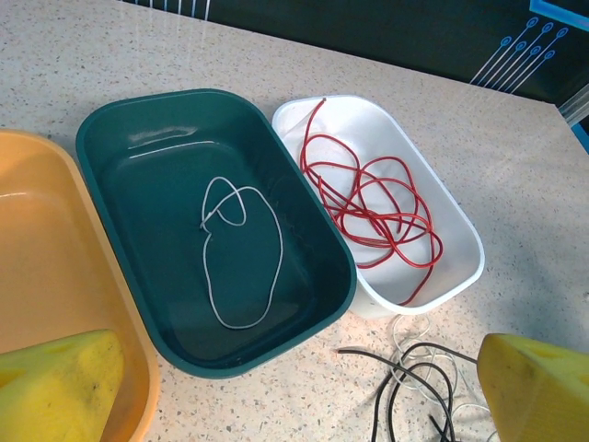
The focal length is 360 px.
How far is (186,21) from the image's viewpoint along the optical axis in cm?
49.1

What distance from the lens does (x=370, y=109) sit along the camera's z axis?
0.42m

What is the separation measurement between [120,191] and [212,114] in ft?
0.38

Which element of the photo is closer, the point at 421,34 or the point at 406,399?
the point at 406,399

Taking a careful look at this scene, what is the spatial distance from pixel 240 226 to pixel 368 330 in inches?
6.24

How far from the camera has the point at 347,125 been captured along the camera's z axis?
1.458 feet

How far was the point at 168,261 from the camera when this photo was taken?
30.9 cm

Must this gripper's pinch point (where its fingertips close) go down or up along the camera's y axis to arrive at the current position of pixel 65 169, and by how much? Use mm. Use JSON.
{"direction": "up", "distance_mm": 72}

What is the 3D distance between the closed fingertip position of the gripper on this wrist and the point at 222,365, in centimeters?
20.5

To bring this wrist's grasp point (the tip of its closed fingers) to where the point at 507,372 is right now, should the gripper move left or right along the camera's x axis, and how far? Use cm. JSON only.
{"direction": "right", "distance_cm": 4.8}

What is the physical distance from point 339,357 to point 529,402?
0.857 ft

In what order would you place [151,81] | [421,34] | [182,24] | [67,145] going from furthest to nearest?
[421,34]
[182,24]
[151,81]
[67,145]

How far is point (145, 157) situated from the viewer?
350 millimetres

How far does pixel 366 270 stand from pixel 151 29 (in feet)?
1.33

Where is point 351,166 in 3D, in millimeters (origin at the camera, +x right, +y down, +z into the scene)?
(70, -67, 444)

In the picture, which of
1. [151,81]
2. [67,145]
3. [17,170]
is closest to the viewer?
[17,170]

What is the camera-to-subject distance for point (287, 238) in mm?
353

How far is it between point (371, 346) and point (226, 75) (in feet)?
1.21

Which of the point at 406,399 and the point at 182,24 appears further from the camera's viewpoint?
the point at 182,24

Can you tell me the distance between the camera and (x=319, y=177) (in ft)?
1.21

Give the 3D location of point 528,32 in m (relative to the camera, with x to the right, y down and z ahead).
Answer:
(0.402, -0.322, 0.609)

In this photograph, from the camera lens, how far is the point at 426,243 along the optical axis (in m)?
0.42

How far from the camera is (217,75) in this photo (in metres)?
0.46

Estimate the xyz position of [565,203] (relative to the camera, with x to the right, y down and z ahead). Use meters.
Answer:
(0.441, -0.027, 0.576)

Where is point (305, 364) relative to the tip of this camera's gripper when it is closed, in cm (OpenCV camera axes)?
(0.8, 9.0, 21.5)

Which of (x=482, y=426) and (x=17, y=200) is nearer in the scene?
(x=17, y=200)

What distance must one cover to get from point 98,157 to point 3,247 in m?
0.10
